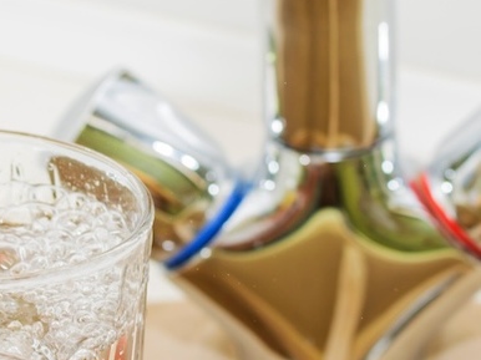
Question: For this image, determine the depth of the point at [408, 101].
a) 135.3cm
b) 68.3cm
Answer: b

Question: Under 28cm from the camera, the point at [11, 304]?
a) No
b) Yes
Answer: a

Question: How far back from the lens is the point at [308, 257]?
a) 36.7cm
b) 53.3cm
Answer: b

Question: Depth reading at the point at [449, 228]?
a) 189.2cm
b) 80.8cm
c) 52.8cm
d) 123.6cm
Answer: c

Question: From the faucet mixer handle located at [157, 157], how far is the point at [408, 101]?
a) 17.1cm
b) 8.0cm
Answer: a

